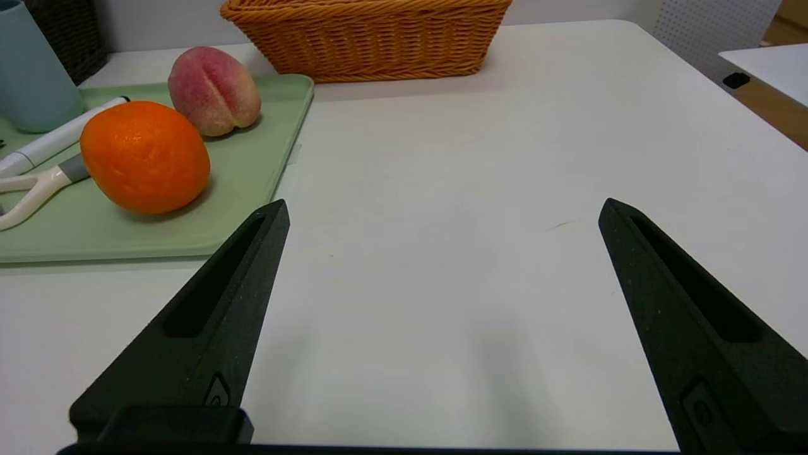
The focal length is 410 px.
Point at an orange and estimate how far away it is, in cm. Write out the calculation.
Location: (144, 152)
Edge pixels: (124, 103), (167, 212)
Size in the image = √((167 - 124)² + (212 - 103)²) = 117 px
Physical size ≈ 7.4 cm
Distance = focal length × physical size / size in the image = 410 × 7.4 / 117 = 25.9 cm
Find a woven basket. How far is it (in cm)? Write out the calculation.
Location: (332, 40)
Edge pixels: (251, 41), (490, 41)
Size in the image = 490 - 251 = 239 px
Physical size ≈ 23.9 cm
Distance = focal length × physical size / size in the image = 410 × 23.9 / 239 = 41.0 cm
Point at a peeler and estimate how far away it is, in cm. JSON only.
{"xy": [46, 182], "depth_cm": 32.0}
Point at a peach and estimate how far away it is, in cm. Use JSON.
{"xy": [211, 86], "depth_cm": 33.6}
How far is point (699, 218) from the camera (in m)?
0.257
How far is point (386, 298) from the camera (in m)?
0.226
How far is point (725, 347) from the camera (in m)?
0.075
